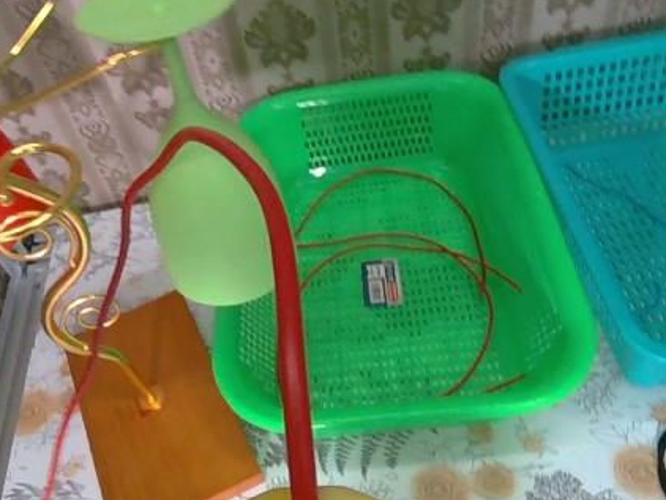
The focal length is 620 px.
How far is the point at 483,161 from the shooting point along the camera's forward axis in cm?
61.8

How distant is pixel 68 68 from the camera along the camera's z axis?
23.45 inches

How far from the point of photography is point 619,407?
0.479 m

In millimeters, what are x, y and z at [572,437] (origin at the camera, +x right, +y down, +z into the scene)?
(182, 144, 467)

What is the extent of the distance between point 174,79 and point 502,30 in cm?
42.9

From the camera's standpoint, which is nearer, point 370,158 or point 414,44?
point 414,44

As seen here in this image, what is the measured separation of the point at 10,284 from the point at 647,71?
72.1 centimetres

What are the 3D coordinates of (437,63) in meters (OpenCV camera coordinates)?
(0.107, -0.190, 0.652)

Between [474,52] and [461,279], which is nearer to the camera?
[461,279]

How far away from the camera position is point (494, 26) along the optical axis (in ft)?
2.068

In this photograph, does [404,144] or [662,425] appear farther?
[404,144]

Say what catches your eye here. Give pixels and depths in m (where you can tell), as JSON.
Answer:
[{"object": "flat wooden block", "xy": [171, 437], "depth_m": 0.483}, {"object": "pale green plastic wine glass", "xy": [205, 224]}, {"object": "thin red-brown cable", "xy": [284, 327]}, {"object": "gold wire rack", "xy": [52, 185]}]

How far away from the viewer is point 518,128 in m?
0.558

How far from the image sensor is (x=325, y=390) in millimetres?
515

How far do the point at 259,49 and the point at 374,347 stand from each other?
12.21 inches

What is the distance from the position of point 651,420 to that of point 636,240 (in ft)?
0.603

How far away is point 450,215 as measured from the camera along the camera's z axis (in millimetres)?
630

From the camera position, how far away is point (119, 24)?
0.274m
